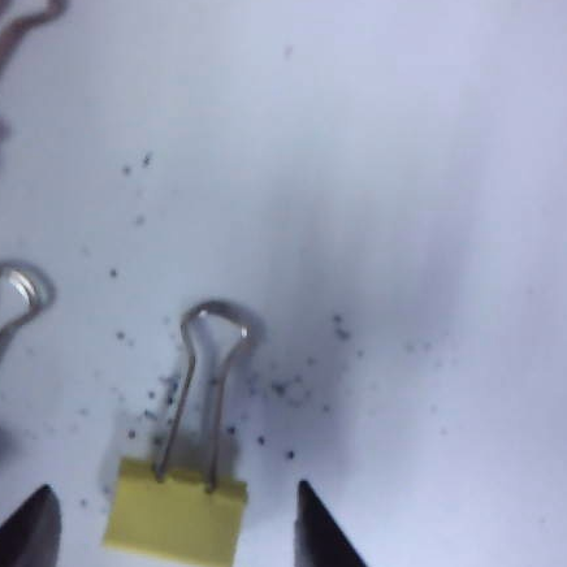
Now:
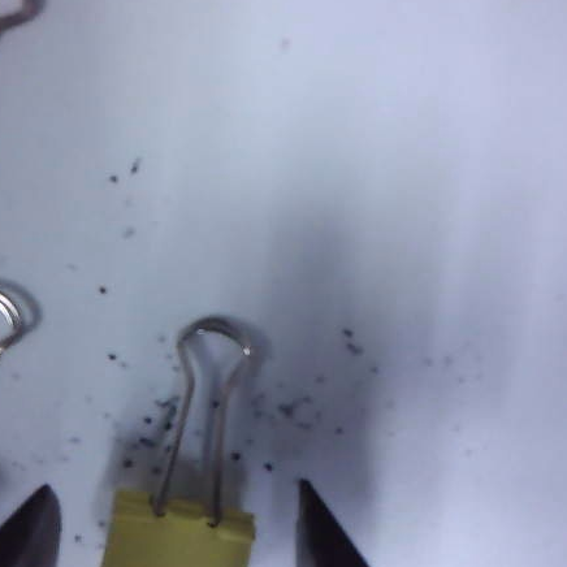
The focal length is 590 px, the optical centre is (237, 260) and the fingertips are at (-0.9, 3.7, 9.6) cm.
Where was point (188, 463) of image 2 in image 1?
[188, 435]
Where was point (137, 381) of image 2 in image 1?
[142, 359]
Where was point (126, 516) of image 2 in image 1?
[129, 483]
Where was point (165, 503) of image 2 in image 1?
[166, 471]
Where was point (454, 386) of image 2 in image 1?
[431, 370]
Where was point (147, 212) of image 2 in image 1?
[155, 202]
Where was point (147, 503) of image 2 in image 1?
[149, 471]
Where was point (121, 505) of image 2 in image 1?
[125, 472]
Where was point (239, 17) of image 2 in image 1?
[245, 22]
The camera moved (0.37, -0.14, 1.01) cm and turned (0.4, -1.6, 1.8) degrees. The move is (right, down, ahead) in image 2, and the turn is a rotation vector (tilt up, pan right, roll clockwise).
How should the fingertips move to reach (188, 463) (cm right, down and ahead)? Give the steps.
In image 1: (188, 435)
Lens distortion: small
With the camera's turn undone = (188, 435) rotated by (-0.4, 1.6, -1.8) degrees = (210, 440)
Parallax in y = 440 − 463 = -23 px
Pixels from centre = 440 − 260 = 180 px
Depth = (focal length × move down − pixels from centre × move ahead) / parallax = (590 × (-0.14) − 180 × 1.01) / (-23) = (-82.6 − 181.8) / (-23) = -264.4 / (-23) = 11.5 cm
Right of the camera = (x − centre x) × depth / focal length = (188 − 237) × 11.5 / 590 = -1.0 cm
Down from the camera = (y − centre y) × depth / focal length = (463 − 260) × 11.5 / 590 = 4.0 cm
Offset = (right, down, depth) − fingertips = (-1.0, 4.0, 11.5) − (-0.9, 3.7, 9.6) = (-0.1, 0.3, 1.9) cm
Would closing now pinch that exact spot? no
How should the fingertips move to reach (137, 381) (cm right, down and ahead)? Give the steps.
In image 1: (142, 359)
Lens distortion: small
With the camera's turn undone = (142, 359) rotated by (-0.4, 1.6, -1.8) degrees = (162, 366)
Parallax in x = 162 − 137 = 25 px
Pixels from centre = 162 − 237 = -75 px
Depth = (focal length × move right − pixels from centre × move ahead) / parallax = (590 × 0.37 − (-75) × 1.01) / 25 = (218.3 − (-75.75)) / 25 = 294.05 / 25 = 11.8 cm
Right of the camera = (x − centre x) × depth / focal length = (137 − 237) × 11.8 / 590 = -2.0 cm
Down from the camera = (y − centre y) × depth / focal length = (381 − 260) × 11.8 / 590 = 2.4 cm
Offset = (right, down, depth) − fingertips = (-2.0, 2.4, 11.8) − (-0.9, 3.7, 9.6) = (-1.1, -1.3, 2.2) cm
Would closing now pinch that exact spot? no
